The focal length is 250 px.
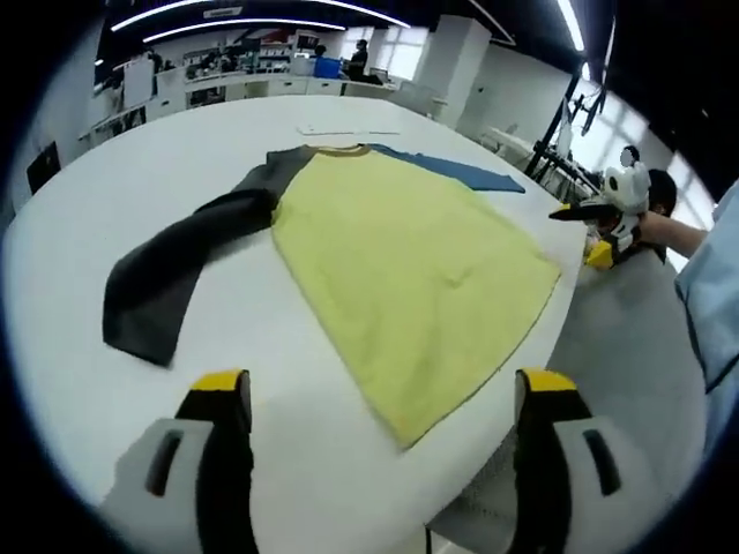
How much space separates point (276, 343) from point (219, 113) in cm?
77.3

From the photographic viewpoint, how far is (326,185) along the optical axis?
30.4 cm

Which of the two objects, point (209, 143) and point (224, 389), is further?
point (209, 143)

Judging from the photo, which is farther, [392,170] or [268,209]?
[392,170]

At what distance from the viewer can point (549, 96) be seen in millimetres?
2709

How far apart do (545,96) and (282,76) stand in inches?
170.57

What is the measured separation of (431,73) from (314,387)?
4.779 meters

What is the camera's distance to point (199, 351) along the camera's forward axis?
0.142 m

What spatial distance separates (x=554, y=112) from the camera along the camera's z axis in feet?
9.196

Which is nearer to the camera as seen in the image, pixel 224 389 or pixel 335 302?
pixel 224 389

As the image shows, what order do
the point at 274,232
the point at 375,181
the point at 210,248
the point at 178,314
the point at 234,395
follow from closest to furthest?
the point at 234,395
the point at 178,314
the point at 210,248
the point at 274,232
the point at 375,181

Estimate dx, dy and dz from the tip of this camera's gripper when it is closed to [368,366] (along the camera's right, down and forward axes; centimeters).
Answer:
(-0.5, 1.8, 4.5)

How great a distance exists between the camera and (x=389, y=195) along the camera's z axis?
1.067 ft

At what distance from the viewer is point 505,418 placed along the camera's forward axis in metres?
0.155

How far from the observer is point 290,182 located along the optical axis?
0.948 feet

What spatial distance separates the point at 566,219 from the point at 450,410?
14.51 inches

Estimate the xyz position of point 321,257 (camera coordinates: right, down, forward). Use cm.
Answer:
(-5.6, -1.4, 22.9)

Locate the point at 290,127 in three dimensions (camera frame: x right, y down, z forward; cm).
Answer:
(-20.9, -34.0, 47.0)

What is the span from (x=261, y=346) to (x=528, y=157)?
7.715ft

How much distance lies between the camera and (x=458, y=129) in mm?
4257

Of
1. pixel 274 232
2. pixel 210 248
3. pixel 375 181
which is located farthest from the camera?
pixel 375 181

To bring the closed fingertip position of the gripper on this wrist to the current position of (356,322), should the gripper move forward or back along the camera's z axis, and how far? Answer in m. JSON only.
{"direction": "forward", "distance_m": 0.068}

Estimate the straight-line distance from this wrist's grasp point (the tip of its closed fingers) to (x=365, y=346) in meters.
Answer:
0.056

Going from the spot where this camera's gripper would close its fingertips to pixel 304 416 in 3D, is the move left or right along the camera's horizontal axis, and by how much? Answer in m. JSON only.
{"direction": "left", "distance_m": 0.047}

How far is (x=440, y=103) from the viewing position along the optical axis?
9.979 ft

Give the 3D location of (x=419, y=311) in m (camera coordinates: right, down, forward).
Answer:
(0.035, 0.034, 0.213)

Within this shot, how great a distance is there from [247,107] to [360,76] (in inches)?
91.88
